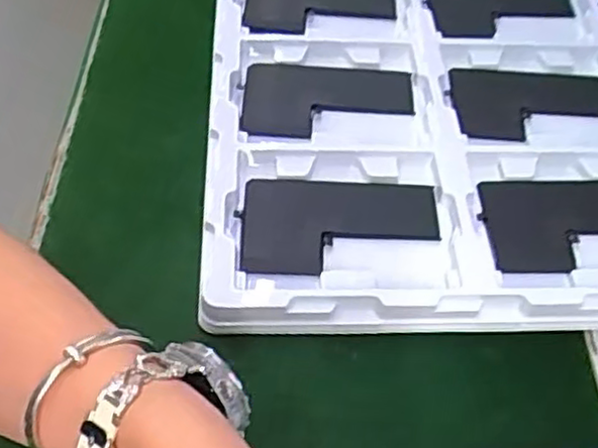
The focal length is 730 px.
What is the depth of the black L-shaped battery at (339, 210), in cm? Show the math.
Opposite edges: (241, 225), (439, 233)
Actual size ≈ 10.8 cm
Size in pixels = √((439 − 241)² + (233 − 225)²) = 198 px
Depth = focal length × actual size / size in pixels = 730 × 10.8 / 198 = 39.8 cm
